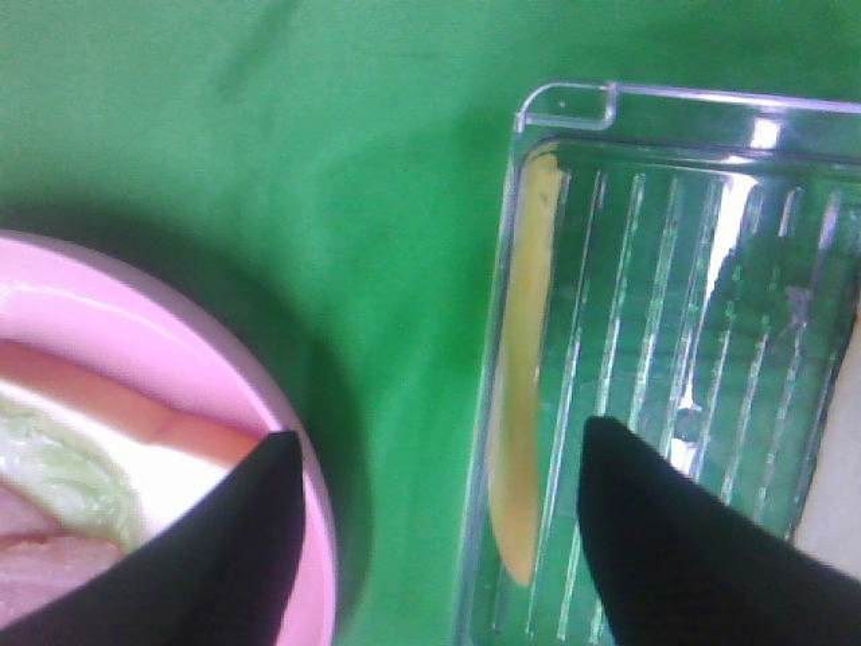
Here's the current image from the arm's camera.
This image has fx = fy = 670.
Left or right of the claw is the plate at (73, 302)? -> Left.
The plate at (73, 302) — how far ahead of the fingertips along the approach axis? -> 4.1 inches.
